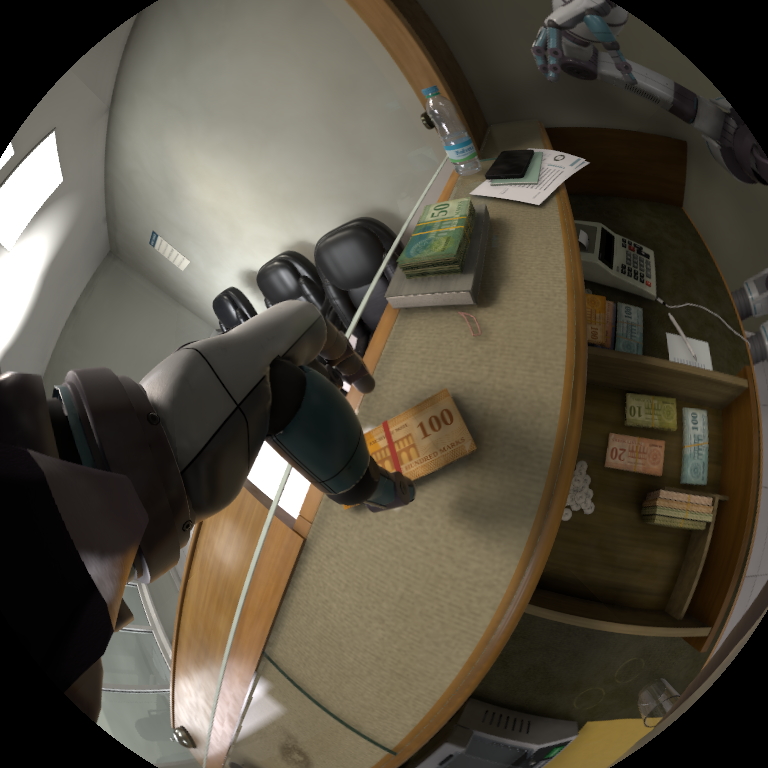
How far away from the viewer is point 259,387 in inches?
3.20

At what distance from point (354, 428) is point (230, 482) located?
0.056m

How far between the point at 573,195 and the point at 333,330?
3.783 ft

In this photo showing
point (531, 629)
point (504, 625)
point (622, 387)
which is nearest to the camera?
point (504, 625)

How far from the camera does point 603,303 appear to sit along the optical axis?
45.9 centimetres

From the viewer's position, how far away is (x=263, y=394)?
82mm

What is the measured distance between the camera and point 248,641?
8.30 inches

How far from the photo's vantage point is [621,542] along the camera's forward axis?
28.1 centimetres

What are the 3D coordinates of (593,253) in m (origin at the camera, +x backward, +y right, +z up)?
(-0.472, 0.525, 0.327)

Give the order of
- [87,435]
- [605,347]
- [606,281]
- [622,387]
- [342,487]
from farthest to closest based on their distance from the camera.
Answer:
[606,281]
[605,347]
[622,387]
[342,487]
[87,435]

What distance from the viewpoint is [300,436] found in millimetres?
94

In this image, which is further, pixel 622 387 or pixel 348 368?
pixel 622 387

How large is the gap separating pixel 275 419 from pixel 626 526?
0.565 meters

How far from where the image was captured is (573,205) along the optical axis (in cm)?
65.6

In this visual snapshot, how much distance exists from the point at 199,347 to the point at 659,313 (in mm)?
816

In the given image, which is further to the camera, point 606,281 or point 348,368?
point 606,281

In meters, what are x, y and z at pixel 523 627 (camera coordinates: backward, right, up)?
(-0.300, 0.257, -0.449)

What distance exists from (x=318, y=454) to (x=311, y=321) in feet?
0.224

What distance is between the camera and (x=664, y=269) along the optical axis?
40.4 cm

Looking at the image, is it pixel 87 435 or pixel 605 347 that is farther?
pixel 605 347

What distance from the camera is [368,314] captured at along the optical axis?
1274mm

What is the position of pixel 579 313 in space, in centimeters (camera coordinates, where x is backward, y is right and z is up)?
(-21.8, 20.1, 7.2)

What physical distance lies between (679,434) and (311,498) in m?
0.661
